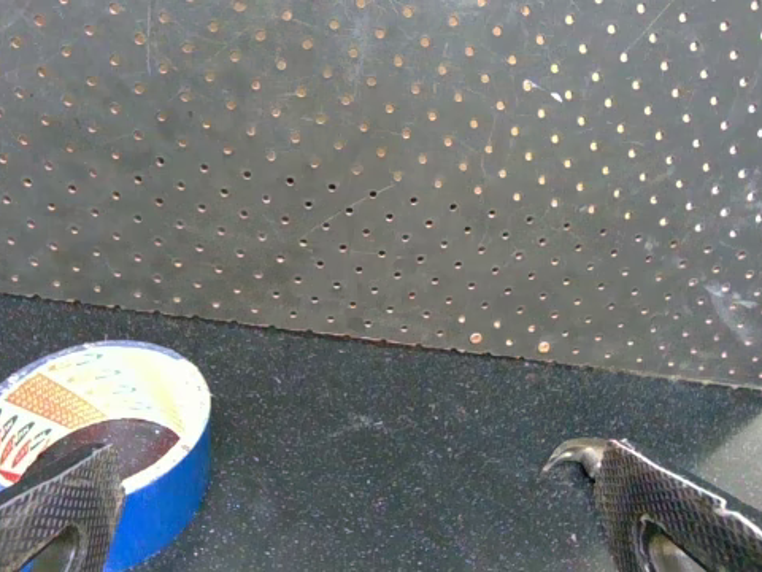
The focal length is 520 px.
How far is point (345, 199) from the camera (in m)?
0.328
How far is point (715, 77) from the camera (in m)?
0.302
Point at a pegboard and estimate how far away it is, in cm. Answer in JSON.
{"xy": [538, 180], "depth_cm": 32.6}
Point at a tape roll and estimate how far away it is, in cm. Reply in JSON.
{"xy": [115, 391], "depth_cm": 25.4}
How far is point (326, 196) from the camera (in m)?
0.326
